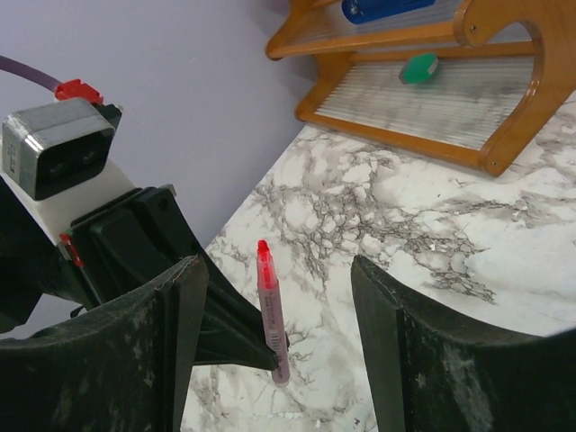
Of the spot at pixel (55, 116) and the spot at pixel (351, 151), which lies nearer to the camera?
Answer:
The spot at pixel (55, 116), I think.
is the spot at pixel (92, 42) closer than 1000 mm to the camera
Answer:
Yes
Roughly how far is the spot at pixel (92, 42) from the spot at pixel (311, 168) in the actual scene?
Answer:
Roughly 441 mm.
Range to the spot at pixel (424, 360)?
Answer:
Approximately 67 mm.
